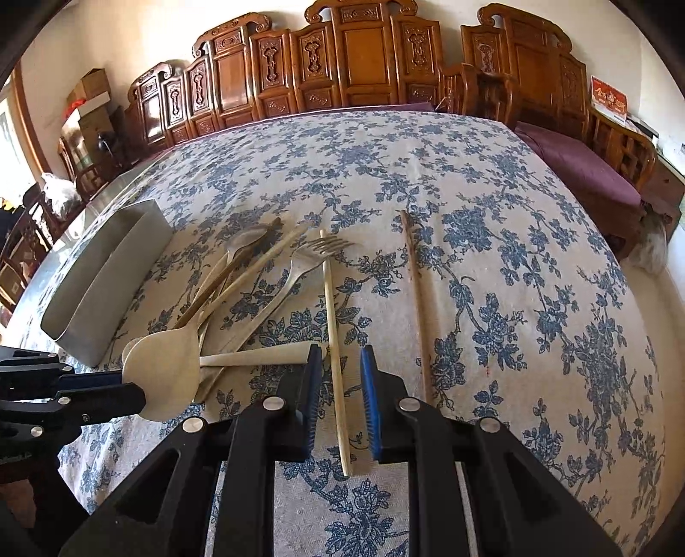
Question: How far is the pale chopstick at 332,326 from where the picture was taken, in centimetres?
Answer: Around 17.3 cm

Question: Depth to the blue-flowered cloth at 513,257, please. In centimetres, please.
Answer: Around 19.2 cm

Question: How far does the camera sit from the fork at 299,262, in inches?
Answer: Around 8.0 in

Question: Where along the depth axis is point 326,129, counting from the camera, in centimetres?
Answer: Around 45.7 cm

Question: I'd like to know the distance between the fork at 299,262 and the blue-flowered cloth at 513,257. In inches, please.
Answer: Around 7.2 in

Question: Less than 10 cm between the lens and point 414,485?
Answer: Yes

